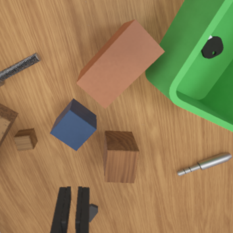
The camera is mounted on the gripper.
between point 98,129 and the bolt at 0,77 which is further from camera
Farther: point 98,129
Tell me the distance from the camera to the cube at 74,125. Round it.
It's about 18 cm away.
Is it more than 23 cm from the camera to the block at 119,63?
No
So how far away from us is point 221,68 in this picture? Round it.
Roughly 21 cm from the viewpoint.
How much distance separates the camera from point 146,51? Round it.
Roughly 14 cm from the viewpoint.
Let me check the distance from the bolt at 0,77 to the block at 119,63. Round it.
Around 13 cm, point to point.
Camera distance of point 62,100? Round it.
21 cm, roughly.
For this image, determine the depth of point 101,9. Round it.
It's 17 cm away.
